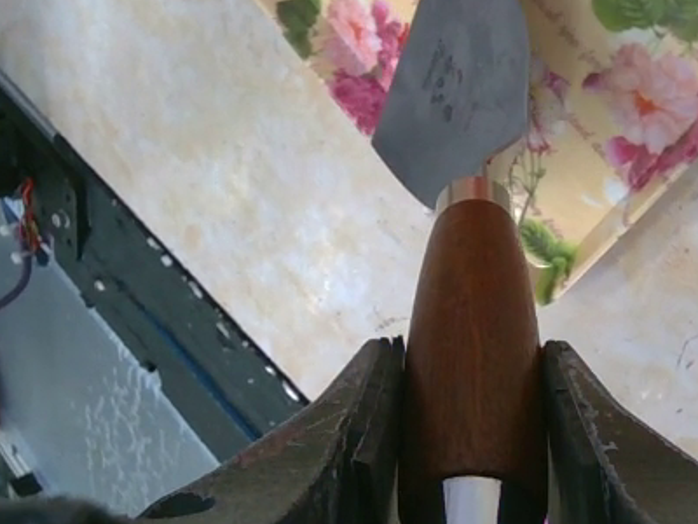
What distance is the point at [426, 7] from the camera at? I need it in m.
0.244 m
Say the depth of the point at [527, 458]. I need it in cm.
11.3 cm
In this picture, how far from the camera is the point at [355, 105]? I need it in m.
0.294 m
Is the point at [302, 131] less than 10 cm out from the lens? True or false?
false
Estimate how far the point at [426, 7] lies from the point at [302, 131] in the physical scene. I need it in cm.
11.7 cm
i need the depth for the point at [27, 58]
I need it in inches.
22.3 in
